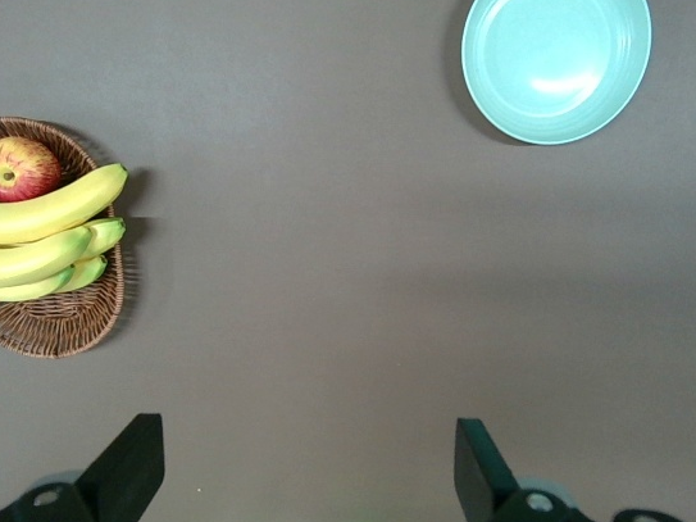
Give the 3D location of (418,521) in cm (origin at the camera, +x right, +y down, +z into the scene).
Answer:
(9.7, 35.8, 68.4)

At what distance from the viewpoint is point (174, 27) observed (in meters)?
0.531

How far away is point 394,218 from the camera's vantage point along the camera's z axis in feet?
1.915

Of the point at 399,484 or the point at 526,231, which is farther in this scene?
the point at 399,484

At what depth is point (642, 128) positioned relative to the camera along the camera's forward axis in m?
0.563

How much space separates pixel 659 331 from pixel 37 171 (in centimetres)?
73.9

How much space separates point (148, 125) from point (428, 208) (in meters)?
0.334

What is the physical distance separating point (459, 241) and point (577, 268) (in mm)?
148

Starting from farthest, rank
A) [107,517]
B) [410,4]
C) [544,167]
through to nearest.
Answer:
[544,167], [410,4], [107,517]

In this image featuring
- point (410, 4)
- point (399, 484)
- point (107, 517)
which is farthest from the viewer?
point (399, 484)

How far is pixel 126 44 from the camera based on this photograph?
1.753ft

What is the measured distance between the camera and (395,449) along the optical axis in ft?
2.155

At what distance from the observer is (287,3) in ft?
1.729

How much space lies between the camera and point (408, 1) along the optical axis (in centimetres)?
52.9

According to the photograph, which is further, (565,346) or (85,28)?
(565,346)

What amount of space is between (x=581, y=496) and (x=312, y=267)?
482 millimetres

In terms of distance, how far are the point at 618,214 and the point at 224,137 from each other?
18.36 inches

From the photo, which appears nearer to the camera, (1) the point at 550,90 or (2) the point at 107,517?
(2) the point at 107,517

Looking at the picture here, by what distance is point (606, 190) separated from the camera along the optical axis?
57.9 cm

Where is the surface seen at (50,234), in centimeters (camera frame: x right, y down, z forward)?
(-30.3, -2.8, 49.9)

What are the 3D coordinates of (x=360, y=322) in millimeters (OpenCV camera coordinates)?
(16, 76, 614)

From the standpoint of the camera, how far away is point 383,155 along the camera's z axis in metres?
0.567

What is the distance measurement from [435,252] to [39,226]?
0.426 metres
